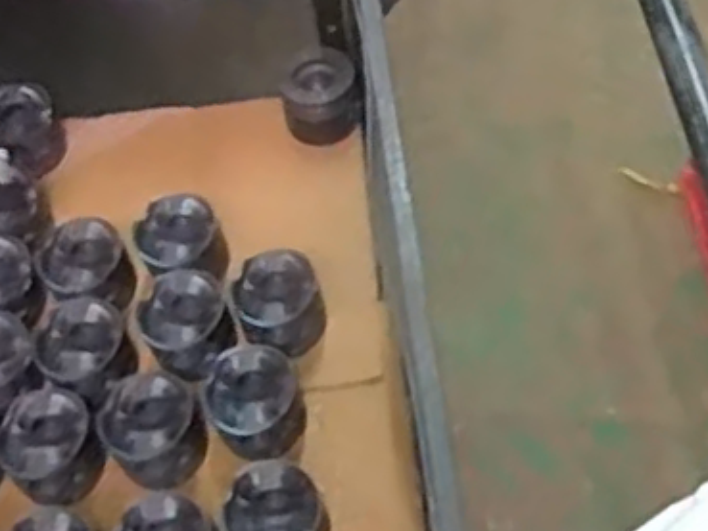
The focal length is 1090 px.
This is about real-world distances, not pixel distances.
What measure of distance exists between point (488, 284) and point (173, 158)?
0.475 m

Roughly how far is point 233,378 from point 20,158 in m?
0.380

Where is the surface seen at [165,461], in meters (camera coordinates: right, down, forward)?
(-0.173, 0.178, 1.032)

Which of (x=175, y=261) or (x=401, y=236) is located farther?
(x=175, y=261)

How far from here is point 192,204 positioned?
1151 mm

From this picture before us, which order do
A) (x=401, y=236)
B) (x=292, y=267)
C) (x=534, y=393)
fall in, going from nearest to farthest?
1. (x=401, y=236)
2. (x=292, y=267)
3. (x=534, y=393)

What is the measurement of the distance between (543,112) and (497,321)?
51.4cm

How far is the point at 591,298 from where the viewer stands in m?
1.541

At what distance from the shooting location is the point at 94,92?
1421 mm

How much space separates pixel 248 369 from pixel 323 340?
10.0cm

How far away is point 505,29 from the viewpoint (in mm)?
1965

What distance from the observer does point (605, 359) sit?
149.0cm

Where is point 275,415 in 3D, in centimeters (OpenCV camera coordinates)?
(-7.3, 13.7, 103.1)

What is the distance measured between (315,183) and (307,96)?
0.097m

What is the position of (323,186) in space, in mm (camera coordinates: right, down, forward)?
(-34, -87, 1194)

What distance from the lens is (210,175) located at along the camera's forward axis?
1.230 metres

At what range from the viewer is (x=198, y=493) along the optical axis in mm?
1069

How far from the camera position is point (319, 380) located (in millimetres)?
1111

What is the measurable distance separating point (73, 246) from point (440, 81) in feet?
2.901

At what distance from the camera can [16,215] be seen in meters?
1.168

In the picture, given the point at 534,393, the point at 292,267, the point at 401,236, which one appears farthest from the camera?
the point at 534,393

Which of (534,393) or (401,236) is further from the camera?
(534,393)
